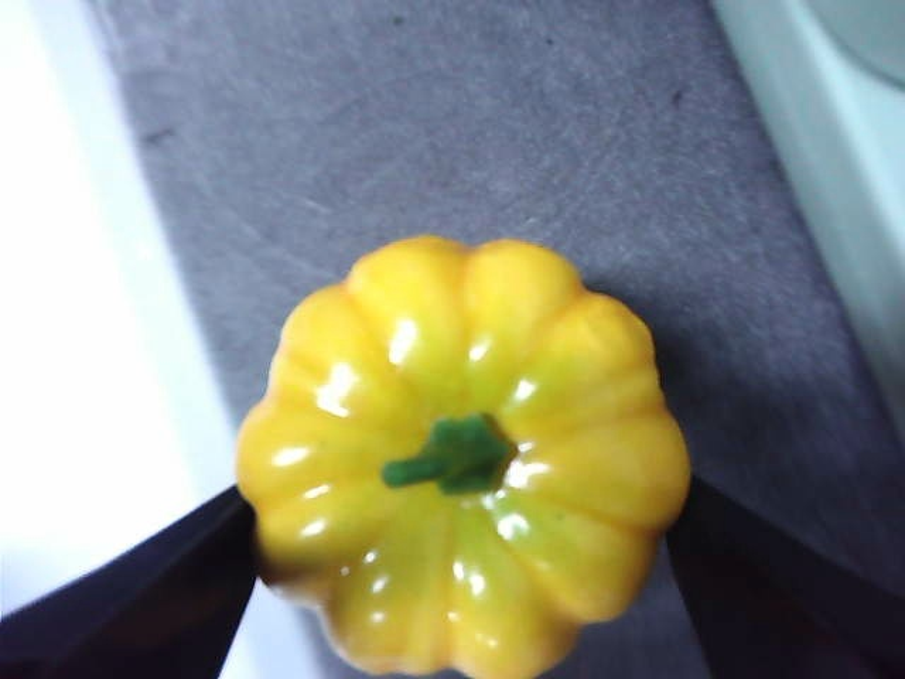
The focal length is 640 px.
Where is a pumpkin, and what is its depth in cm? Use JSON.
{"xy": [461, 451], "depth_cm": 9.3}
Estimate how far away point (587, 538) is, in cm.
9.1
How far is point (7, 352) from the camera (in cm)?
18.2
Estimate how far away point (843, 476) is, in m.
0.152
